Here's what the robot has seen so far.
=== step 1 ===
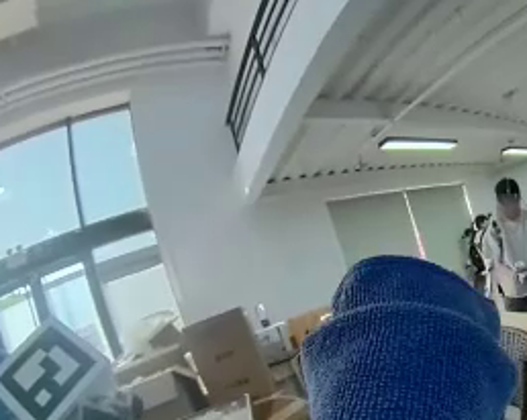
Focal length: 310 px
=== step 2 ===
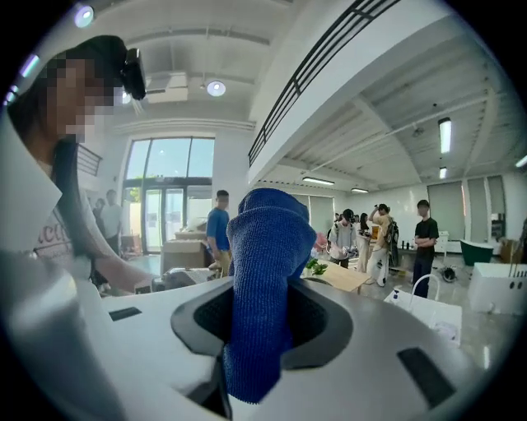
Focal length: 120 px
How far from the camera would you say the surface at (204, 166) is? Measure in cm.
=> 406 centimetres.
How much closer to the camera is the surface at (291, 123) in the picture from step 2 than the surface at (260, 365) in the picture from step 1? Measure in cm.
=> 107 centimetres.
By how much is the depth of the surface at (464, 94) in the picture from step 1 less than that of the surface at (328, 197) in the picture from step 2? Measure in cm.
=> 257 centimetres.
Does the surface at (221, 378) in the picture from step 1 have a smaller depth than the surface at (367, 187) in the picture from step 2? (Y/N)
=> Y.
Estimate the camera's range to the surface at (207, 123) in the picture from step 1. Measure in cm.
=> 478 centimetres.
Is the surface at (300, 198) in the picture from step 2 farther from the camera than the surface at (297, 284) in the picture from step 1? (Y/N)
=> Y.
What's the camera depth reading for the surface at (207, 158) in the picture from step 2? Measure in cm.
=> 411 centimetres.
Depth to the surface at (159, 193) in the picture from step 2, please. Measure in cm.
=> 354 centimetres.
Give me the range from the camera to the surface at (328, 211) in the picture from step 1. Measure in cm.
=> 474 centimetres.
